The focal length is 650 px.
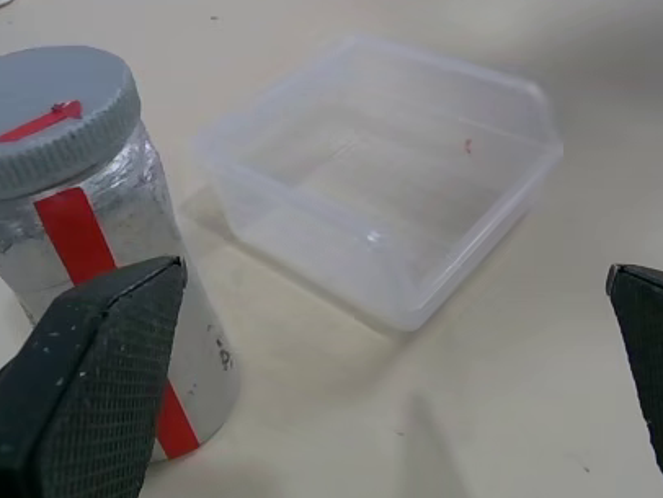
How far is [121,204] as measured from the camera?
0.474 feet

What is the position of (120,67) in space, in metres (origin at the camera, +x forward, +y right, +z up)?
(0.148, -0.048, 0.042)

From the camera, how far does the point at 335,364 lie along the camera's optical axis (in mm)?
222

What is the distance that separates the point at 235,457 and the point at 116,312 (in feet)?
0.45

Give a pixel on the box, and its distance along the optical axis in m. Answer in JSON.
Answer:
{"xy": [387, 177], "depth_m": 0.291}

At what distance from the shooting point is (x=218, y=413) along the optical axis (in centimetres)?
20.4

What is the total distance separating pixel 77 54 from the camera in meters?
0.16

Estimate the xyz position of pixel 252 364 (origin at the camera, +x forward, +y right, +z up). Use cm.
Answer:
(22.7, -2.7, -4.0)

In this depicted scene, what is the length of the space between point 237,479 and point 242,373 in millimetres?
40

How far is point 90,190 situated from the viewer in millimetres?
139

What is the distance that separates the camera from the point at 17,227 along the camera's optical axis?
13.8 centimetres

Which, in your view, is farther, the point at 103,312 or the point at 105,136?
the point at 105,136

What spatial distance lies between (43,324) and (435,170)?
234 mm

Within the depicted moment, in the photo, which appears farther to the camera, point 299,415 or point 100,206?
point 299,415

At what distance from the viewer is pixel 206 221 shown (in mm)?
281

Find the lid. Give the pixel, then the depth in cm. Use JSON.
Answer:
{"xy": [17, 123], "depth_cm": 13.6}

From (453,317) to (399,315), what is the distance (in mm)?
20

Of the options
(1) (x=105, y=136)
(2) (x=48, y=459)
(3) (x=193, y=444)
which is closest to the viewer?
(2) (x=48, y=459)

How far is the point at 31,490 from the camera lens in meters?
0.06
